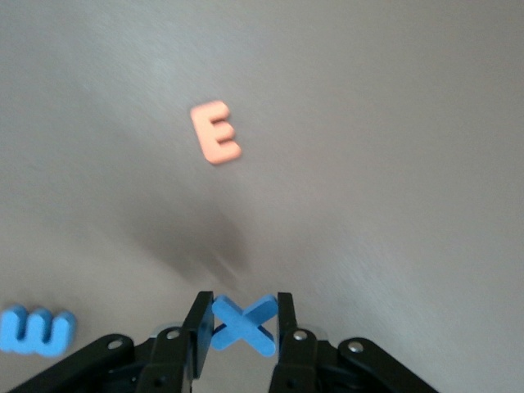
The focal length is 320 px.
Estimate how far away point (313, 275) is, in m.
0.205
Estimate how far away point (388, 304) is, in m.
0.213
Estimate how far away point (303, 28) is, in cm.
18.7
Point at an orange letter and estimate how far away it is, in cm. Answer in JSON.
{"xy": [215, 133], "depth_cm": 18.1}
